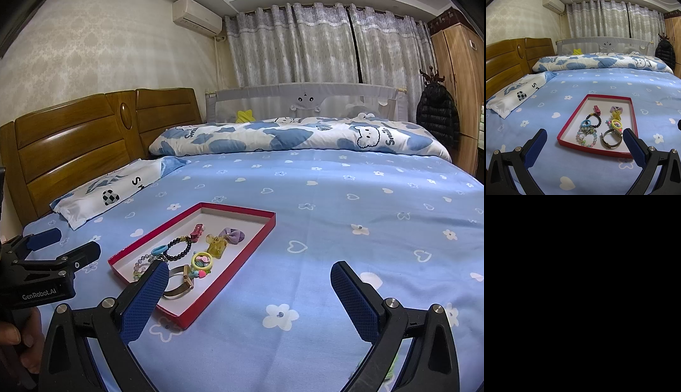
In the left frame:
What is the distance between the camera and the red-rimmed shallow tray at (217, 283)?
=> 0.239 metres, roughly.
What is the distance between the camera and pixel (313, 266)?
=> 0.276 metres, roughly.
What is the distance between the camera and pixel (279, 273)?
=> 0.273 metres, roughly.
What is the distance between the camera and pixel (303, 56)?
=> 1.782 metres, roughly.
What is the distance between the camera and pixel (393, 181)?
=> 0.517 metres, roughly.
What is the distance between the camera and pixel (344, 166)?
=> 0.701 metres, roughly.
